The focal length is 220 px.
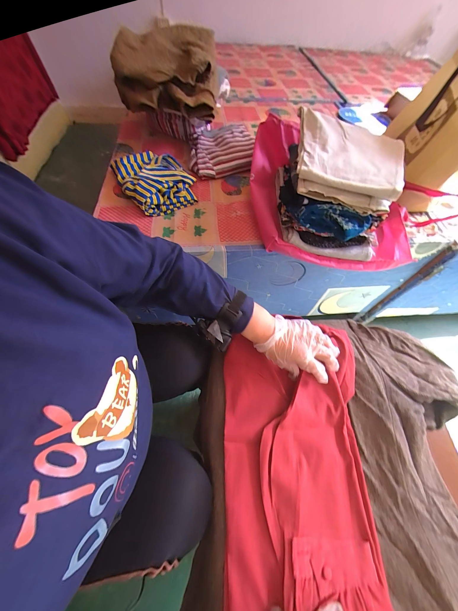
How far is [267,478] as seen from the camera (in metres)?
0.365

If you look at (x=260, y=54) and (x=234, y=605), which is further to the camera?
(x=260, y=54)

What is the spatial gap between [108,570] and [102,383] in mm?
272

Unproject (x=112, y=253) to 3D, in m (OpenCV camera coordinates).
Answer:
(-0.142, -0.063, 0.266)

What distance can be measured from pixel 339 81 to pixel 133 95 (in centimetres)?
113.0

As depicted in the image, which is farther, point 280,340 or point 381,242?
point 381,242

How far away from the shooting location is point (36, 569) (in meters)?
0.158

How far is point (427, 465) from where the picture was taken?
396 millimetres

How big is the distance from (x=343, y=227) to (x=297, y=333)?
0.253 metres

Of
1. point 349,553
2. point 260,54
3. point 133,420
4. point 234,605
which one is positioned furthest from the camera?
point 260,54

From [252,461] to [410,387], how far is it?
333mm

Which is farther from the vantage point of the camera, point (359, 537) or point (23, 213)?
point (359, 537)

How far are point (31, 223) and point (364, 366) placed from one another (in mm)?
562

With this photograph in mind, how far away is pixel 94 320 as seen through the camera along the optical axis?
0.777 feet

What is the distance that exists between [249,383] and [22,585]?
33.2cm

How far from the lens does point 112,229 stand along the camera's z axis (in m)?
0.289

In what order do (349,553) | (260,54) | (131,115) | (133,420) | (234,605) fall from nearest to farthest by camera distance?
(133,420)
(234,605)
(349,553)
(131,115)
(260,54)

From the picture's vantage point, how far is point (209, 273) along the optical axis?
0.380 meters

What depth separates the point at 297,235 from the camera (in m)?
0.514

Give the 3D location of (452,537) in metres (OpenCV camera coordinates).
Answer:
(0.351, 0.364, 0.343)

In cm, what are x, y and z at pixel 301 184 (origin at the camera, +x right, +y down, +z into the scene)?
(15.0, -25.1, 45.4)

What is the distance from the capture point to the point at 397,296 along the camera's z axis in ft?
2.635

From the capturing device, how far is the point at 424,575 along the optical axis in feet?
1.072
